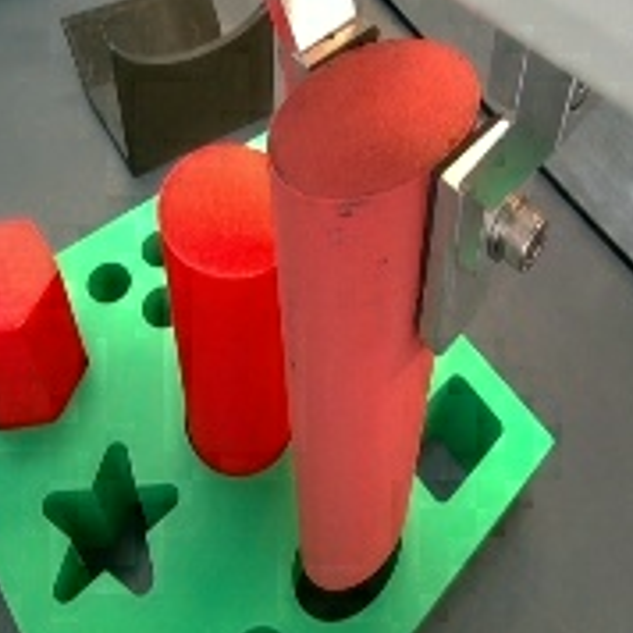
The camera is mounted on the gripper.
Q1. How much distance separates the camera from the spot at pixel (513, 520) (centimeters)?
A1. ~30.9 centimeters

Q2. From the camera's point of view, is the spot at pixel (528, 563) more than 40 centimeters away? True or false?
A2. false

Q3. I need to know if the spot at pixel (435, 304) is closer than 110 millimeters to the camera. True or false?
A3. false

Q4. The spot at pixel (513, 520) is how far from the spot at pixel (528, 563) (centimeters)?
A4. ~2.0 centimeters

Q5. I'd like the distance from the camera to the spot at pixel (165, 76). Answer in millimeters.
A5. ~387 millimeters

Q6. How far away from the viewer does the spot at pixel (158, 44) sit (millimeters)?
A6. ~469 millimeters

